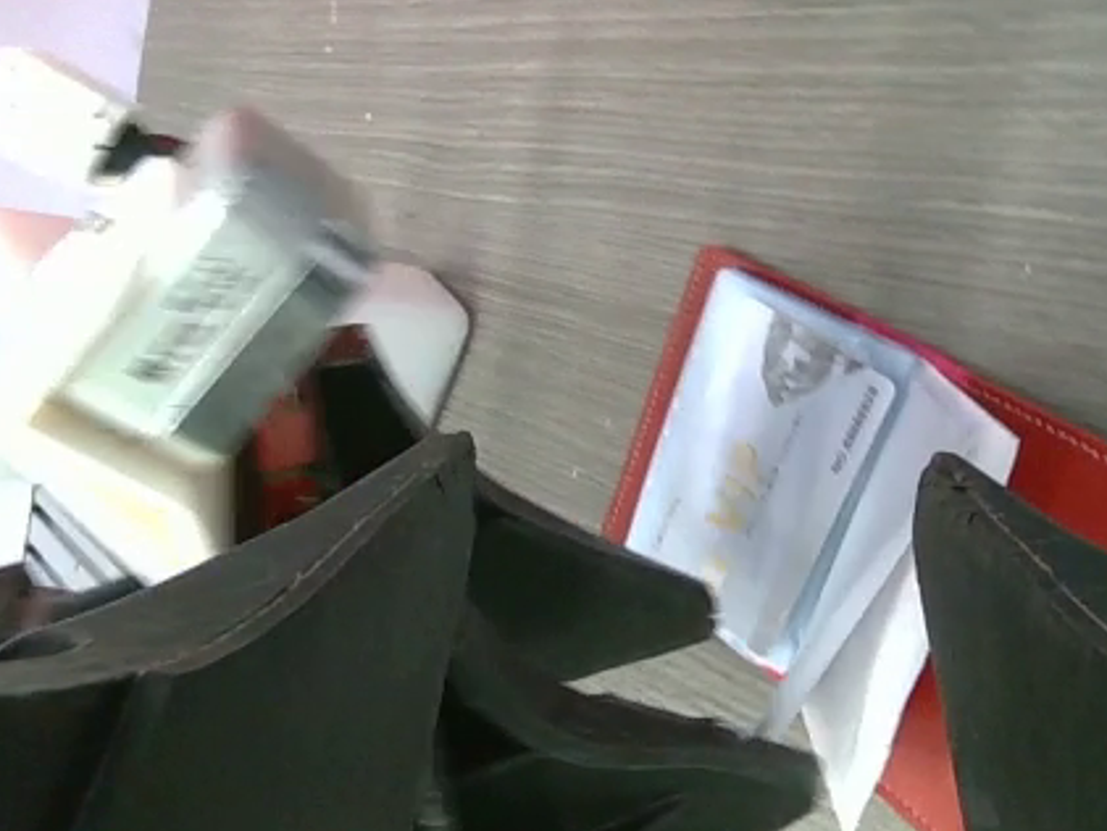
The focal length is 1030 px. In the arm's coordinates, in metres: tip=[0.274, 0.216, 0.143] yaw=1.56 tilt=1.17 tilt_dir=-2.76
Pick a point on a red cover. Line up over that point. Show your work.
Red cover: at (1100, 490)
Going straight down, the gripper lands at: (1052, 477)
Error right in the picture: about 0.011 m
Error up in the picture: about -0.003 m
Picture right, in the arm's axes = (cos(yaw), sin(yaw)) = (cos(1.56), sin(1.56)) = (0.011, 1.000)
Picture up, in the arm's axes = (-sin(yaw), cos(yaw)) = (-1.000, 0.011)
Move = error right * picture right + error up * picture up = 0.011 * (0.011, 1.000) + (-0.003) * (-1.000, 0.011) = (0.003, 0.011) m
New position = tip + move = (0.274, 0.216) + (0.003, 0.011) = (0.277, 0.227) m
Distance to move = sqrt(0.003^2 + 0.011^2) = 0.011 m
Lined up before moving (within 0.02 m)? 0.011 < 0.02, so yes
